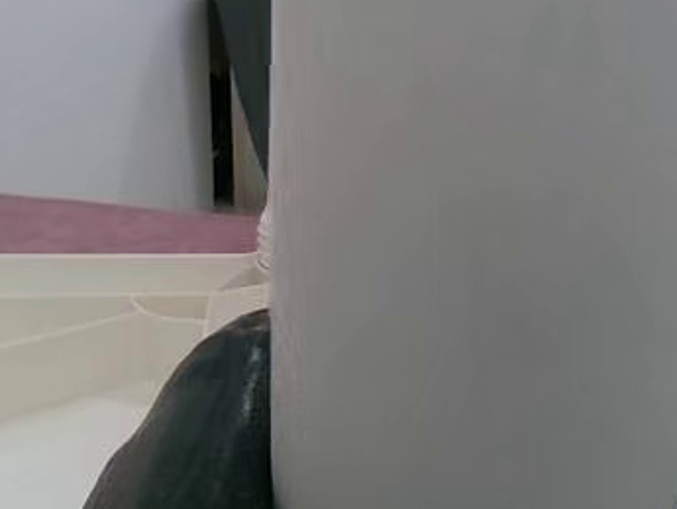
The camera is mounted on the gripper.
Prompt: For this image, determine the depth of point x=295, y=307. Report lengths in inches.
Response: roughly 2.3 inches

Prompt: For this image, determine the depth of point x=303, y=502. Report lengths in inches.
Response: roughly 2.4 inches

Prompt: For this image, determine the depth of point x=503, y=156. Report lengths in inches.
Response: roughly 2.1 inches

Prompt: For this image, determine the depth of point x=583, y=431. Report lengths in inches.
Response: roughly 2.2 inches

Prompt: For this image, determine the depth of point x=634, y=443. Report lengths in inches.
Response: roughly 2.2 inches

Prompt: For this image, determine the depth of point x=311, y=496. Report lengths in inches.
Response: roughly 2.4 inches

